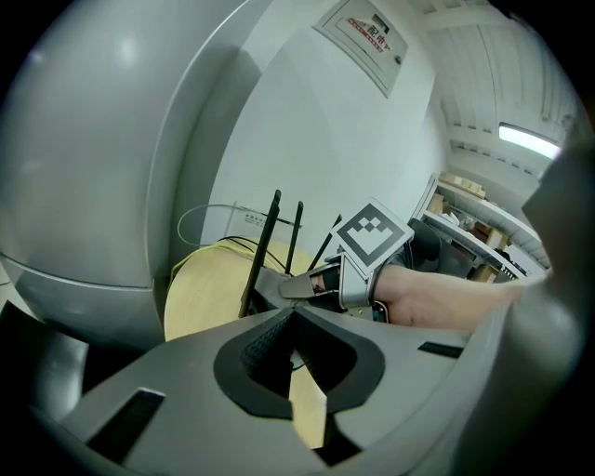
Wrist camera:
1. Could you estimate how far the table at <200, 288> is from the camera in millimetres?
237
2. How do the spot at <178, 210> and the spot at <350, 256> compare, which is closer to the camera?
spot at <350, 256>
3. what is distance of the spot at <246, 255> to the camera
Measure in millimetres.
399
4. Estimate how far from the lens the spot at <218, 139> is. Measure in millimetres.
439
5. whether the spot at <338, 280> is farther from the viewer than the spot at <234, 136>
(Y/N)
N
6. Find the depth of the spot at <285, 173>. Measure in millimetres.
513
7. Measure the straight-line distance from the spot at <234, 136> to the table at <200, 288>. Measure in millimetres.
454
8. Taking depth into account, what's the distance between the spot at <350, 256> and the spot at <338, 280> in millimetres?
37
